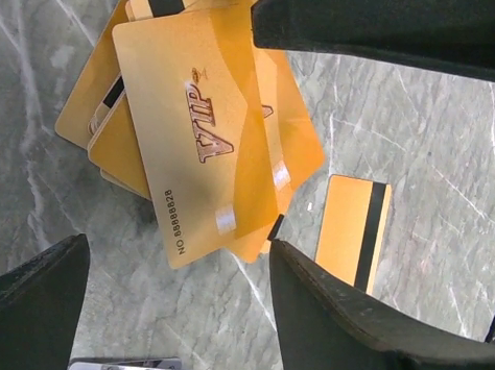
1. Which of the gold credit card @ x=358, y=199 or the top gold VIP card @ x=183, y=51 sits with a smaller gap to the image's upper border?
The top gold VIP card.
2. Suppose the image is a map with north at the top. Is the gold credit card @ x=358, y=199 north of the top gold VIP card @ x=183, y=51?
No.
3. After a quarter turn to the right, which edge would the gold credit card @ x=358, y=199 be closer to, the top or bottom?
Bottom.
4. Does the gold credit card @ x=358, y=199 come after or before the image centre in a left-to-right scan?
After.
